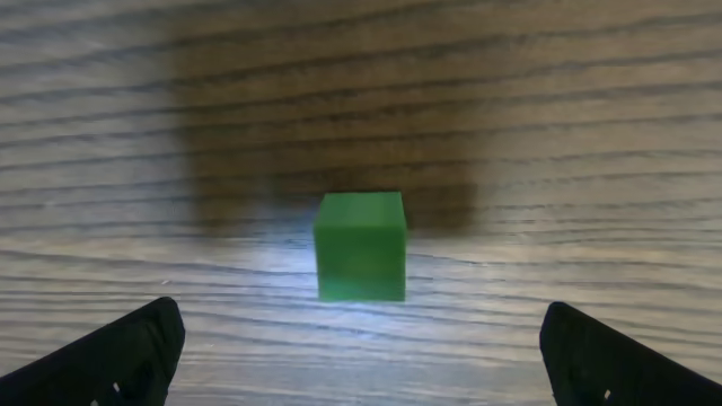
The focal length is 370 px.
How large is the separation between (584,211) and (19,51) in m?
0.196

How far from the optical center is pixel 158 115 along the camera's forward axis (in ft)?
0.405

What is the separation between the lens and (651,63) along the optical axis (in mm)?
113

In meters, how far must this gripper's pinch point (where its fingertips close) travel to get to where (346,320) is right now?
0.048

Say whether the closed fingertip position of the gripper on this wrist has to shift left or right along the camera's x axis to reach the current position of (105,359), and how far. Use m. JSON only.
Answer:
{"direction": "left", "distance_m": 0.050}

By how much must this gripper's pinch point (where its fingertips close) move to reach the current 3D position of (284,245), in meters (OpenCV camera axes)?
(-0.028, -0.016, 0.036)

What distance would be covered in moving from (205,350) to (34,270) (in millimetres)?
73

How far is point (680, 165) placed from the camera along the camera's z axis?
0.123 meters

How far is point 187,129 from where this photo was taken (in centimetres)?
12.4

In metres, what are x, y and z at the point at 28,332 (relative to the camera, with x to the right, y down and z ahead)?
(-0.138, 0.052, 0.153)

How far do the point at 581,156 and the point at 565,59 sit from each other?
32 mm

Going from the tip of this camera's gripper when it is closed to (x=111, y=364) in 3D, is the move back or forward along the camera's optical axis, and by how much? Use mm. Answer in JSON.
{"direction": "back", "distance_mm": 27}

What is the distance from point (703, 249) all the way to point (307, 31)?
0.519ft

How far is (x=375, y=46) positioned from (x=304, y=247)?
0.238 ft

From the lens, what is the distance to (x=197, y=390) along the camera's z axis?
159 millimetres

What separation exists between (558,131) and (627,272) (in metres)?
0.062

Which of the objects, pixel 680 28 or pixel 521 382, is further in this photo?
pixel 521 382

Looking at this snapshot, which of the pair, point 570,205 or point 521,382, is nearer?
point 570,205

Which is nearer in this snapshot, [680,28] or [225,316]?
[680,28]

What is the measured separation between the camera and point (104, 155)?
0.422ft

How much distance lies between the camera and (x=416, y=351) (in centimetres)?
14.8

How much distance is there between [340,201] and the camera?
121 millimetres

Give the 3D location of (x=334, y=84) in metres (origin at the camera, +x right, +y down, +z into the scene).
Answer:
(-0.008, -0.039, 0.118)

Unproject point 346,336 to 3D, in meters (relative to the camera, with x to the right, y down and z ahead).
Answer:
(-0.005, 0.052, 0.147)

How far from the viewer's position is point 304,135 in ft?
0.406
